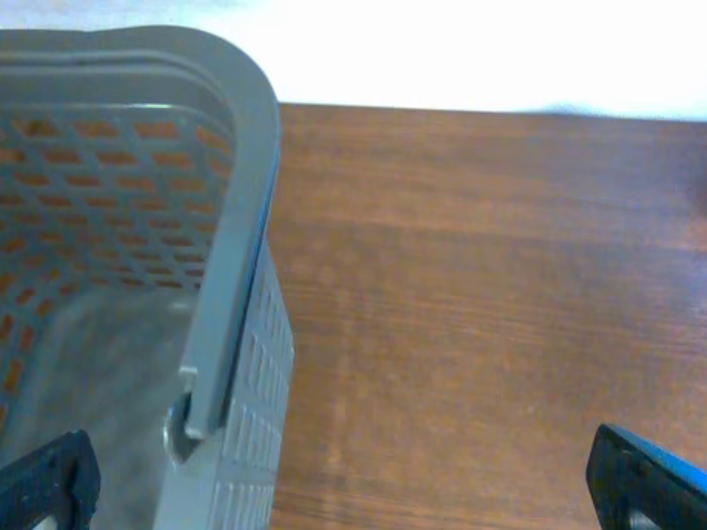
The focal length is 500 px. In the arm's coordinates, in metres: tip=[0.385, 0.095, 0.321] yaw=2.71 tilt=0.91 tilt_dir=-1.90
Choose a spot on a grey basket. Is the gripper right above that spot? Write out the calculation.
Grey basket: pixel (65, 153)
Where the gripper would land: (393, 502)
Gap right in the picture ≈ -0.208 m
Gap up in the picture ≈ 0.207 m
Picture right, in the arm's axes = (cos(yaw), sin(yaw)) = (cos(2.71), sin(2.71)) = (-0.908, 0.418)
Picture up, in the arm's axes = (-sin(yaw), cos(yaw)) = (-0.418, -0.908)
Move = gap right × picture right + gap up × picture up = -0.208 × (-0.908, 0.418) + 0.207 × (-0.418, -0.908) = (0.102, -0.275) m
Target = tip + move = (0.385, 0.095) + (0.102, -0.275) = (0.487, -0.180) m
Distance to move = √(0.102² + (-0.275)²) = 0.293 m
Lined up (within 0.02 m)? 0.293 ≥ 0.02, so no
